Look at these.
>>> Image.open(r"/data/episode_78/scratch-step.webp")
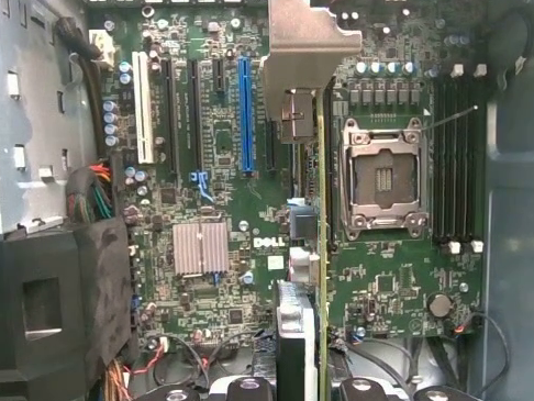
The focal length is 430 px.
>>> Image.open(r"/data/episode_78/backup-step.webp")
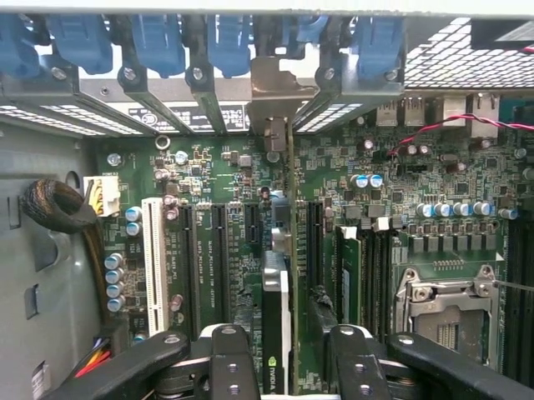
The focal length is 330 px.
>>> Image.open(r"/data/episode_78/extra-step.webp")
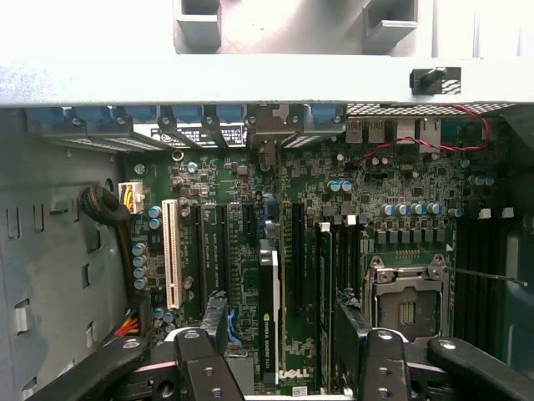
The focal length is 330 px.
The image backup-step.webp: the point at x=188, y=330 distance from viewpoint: 21.6 cm.
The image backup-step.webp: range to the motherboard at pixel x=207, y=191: 21.1 cm.
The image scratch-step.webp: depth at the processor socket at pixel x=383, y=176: 36.7 cm.
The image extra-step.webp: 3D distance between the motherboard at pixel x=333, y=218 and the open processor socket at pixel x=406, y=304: 10.7 cm.
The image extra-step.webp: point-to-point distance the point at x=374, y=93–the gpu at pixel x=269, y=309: 14.2 cm.
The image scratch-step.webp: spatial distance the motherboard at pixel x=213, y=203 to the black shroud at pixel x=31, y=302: 16.6 cm.
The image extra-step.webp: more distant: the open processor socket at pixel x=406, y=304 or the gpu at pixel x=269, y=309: The open processor socket.
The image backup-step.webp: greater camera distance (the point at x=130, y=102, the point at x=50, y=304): The point at x=130, y=102.
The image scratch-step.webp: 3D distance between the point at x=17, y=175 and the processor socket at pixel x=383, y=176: 26.8 cm.
